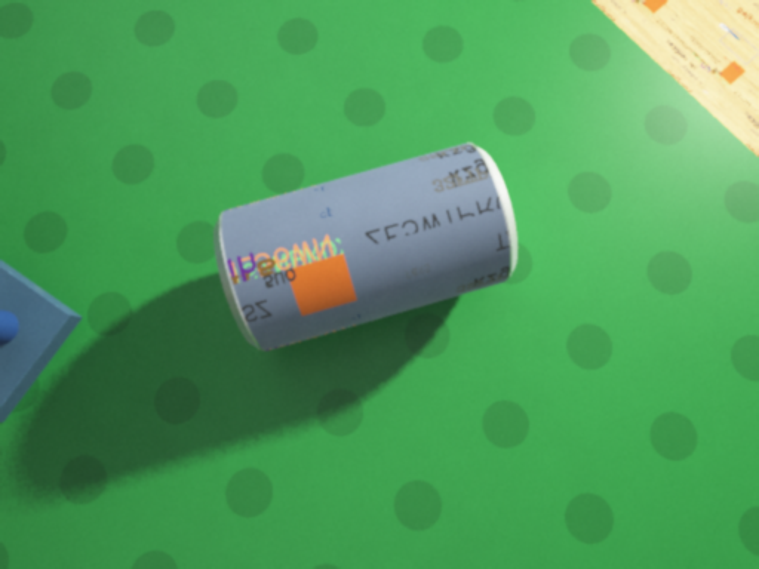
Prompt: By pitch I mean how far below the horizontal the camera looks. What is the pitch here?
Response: 80 degrees.

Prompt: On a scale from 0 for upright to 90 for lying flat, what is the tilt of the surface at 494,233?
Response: 60 degrees.

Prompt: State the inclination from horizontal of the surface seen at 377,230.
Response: 5 degrees.

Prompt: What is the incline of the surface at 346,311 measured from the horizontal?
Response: 62 degrees.

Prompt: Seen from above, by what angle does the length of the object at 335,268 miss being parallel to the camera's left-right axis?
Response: 16 degrees.

